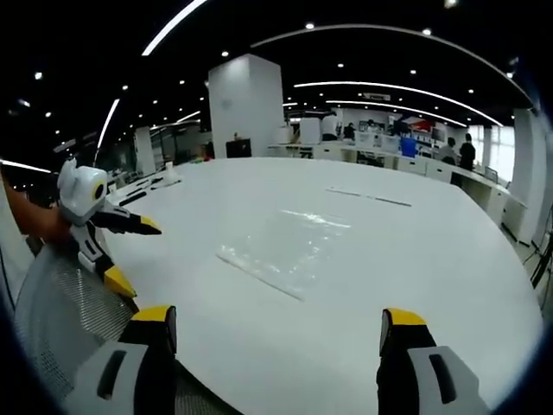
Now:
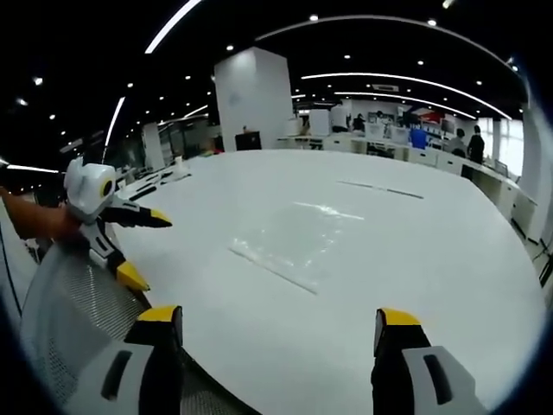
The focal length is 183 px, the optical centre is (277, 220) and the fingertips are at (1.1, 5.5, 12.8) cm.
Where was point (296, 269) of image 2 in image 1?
[283, 275]
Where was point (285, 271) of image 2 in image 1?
[271, 278]
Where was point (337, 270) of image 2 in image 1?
[324, 276]
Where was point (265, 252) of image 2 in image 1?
[251, 259]
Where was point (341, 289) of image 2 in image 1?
[328, 295]
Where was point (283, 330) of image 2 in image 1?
[270, 336]
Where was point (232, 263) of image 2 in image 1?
[220, 269]
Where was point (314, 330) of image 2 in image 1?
[301, 336]
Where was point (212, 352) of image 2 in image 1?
[202, 357]
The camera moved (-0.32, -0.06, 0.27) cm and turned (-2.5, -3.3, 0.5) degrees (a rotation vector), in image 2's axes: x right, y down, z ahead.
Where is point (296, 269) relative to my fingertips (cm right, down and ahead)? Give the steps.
In image 1: (283, 275)
Lens distortion: small
With the camera's turn undone = (283, 275) rotated by (2.5, 3.3, -0.5) degrees = (294, 266)
Disparity in y = 266 - 269 = -3 px, too small to triangulate
Estimated depth ≈ 25.2 cm
Right of the camera ≈ 2.8 cm
Down from the camera ≈ 6.8 cm
Offset = (right, down, depth) - fingertips = (2.8, 6.8, 25.2) - (1.1, 5.5, 12.8) = (1.7, 1.3, 12.4) cm
Is that point where the fingertips would close? no
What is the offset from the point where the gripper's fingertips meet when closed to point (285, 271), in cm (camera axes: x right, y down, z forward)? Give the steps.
In image 1: (271, 278)
Lens distortion: small
With the camera's turn undone = (271, 278) rotated by (2.5, 3.3, -0.5) degrees = (282, 269)
Disparity in x = 282 - 285 = -3 px, too small to triangulate
Estimated depth ≈ 24.9 cm
Right of the camera ≈ 1.2 cm
Down from the camera ≈ 7.1 cm
Offset = (right, down, depth) - fingertips = (1.2, 7.1, 24.9) - (1.1, 5.5, 12.8) = (0.1, 1.6, 12.1) cm
Is that point where the fingertips would close? no
